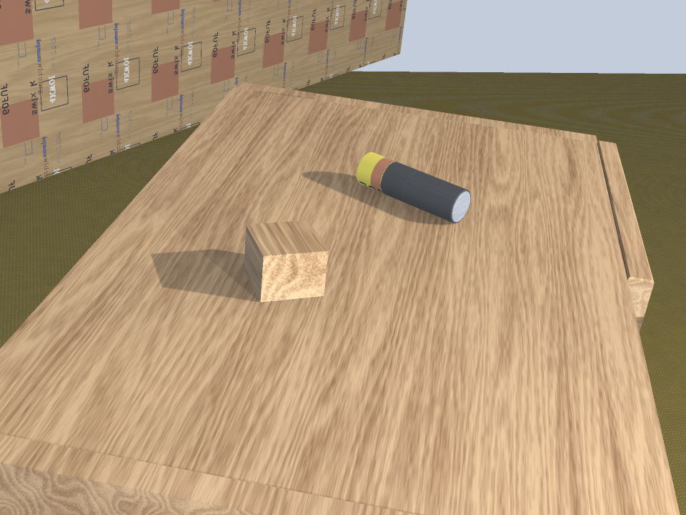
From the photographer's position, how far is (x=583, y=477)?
35.3cm

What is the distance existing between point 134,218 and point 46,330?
0.377 feet

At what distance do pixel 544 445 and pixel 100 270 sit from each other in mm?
227

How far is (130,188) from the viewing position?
361.0cm

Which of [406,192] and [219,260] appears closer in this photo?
[219,260]

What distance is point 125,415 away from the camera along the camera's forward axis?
358 mm

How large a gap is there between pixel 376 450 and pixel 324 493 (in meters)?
0.032

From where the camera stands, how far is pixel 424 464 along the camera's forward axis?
0.350 metres

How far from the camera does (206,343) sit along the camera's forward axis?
15.98 inches

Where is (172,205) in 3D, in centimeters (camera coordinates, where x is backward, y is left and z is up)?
(-52.1, 9.7, 2.9)

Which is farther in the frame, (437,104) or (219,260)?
(437,104)

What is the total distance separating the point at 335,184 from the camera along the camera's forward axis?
0.569 meters

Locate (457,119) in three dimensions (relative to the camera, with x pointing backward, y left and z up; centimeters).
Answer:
(-69.6, -8.7, 10.5)

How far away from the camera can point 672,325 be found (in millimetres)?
3101

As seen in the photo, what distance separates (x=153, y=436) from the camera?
0.349 m

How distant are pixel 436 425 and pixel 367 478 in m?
0.045

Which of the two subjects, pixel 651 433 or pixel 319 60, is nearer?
pixel 651 433

